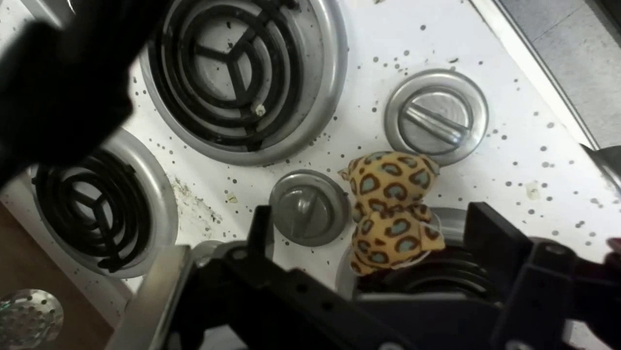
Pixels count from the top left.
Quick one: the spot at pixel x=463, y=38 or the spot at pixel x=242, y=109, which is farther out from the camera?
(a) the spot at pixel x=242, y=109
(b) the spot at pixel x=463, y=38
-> a
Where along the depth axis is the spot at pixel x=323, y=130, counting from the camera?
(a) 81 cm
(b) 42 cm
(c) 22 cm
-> c
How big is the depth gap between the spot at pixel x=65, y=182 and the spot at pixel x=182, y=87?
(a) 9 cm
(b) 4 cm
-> b
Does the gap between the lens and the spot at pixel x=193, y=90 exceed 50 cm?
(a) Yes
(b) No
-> b
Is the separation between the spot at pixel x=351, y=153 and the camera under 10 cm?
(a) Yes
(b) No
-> b
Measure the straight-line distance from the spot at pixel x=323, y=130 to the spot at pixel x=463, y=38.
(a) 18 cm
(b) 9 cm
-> b
